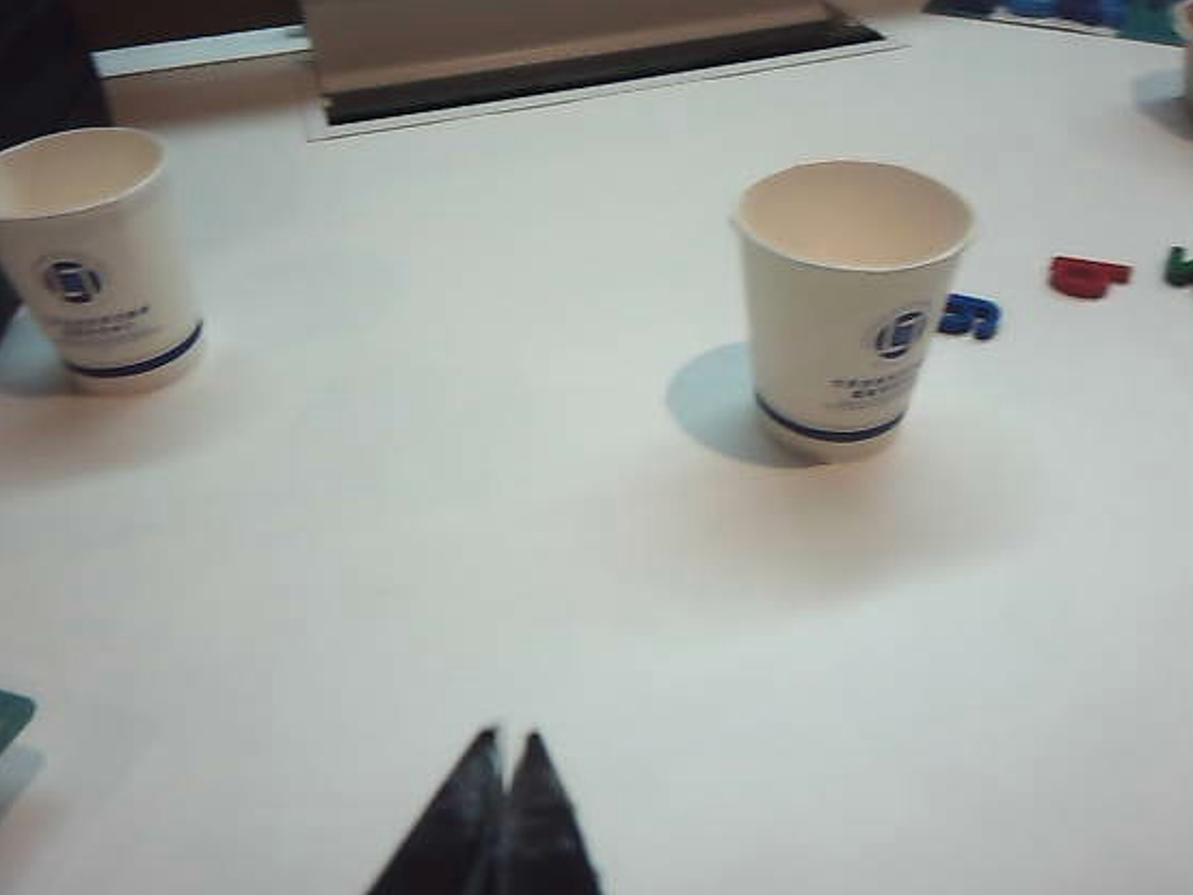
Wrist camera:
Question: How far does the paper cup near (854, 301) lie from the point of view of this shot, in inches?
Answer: The paper cup near (854, 301) sits about 11.5in away.

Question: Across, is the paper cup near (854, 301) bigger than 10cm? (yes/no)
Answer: no

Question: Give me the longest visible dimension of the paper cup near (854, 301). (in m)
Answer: Looks like 0.100m.

